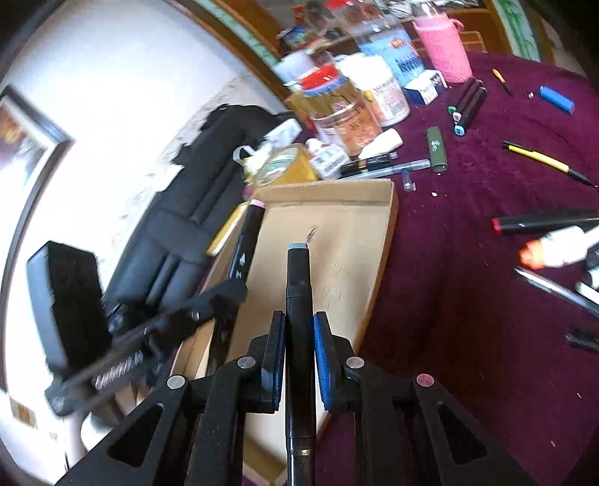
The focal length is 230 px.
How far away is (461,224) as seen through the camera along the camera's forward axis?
16.8cm

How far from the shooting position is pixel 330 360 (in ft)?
0.258

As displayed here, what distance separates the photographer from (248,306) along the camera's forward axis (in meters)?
0.268

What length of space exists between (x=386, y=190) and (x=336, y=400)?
19.6 centimetres

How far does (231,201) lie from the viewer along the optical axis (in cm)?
114.6

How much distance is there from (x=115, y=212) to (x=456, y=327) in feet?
4.863

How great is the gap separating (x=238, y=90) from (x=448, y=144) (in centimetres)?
167.9

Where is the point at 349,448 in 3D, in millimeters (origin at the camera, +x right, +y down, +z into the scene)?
(43, 153, 132)

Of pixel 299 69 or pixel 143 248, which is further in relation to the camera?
pixel 143 248

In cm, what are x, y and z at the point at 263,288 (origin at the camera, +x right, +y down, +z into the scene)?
(-3.8, 3.7, 26.8)

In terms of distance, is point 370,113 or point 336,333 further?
point 370,113

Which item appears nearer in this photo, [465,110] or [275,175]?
[465,110]

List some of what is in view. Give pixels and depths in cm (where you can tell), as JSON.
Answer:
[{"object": "green case", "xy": [436, 147], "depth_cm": 21.2}, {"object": "blue lighter", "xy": [557, 99]}, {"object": "red-capped marker", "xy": [543, 221]}, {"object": "grey-blue cap", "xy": [298, 284], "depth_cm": 12.5}]

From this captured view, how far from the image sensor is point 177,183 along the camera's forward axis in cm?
104.6

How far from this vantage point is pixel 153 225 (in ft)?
3.283

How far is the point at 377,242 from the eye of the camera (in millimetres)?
211

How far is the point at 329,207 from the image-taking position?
0.884 ft

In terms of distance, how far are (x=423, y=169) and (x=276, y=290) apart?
22.1cm
